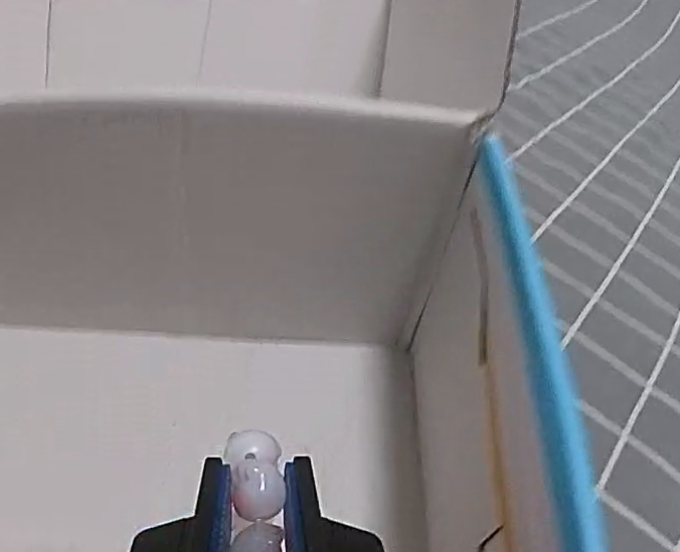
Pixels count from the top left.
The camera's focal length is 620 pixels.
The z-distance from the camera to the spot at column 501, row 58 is 184 millimeters.
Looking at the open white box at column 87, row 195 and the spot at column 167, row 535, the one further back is the open white box at column 87, row 195.
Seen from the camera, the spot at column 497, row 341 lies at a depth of 165 millimeters.
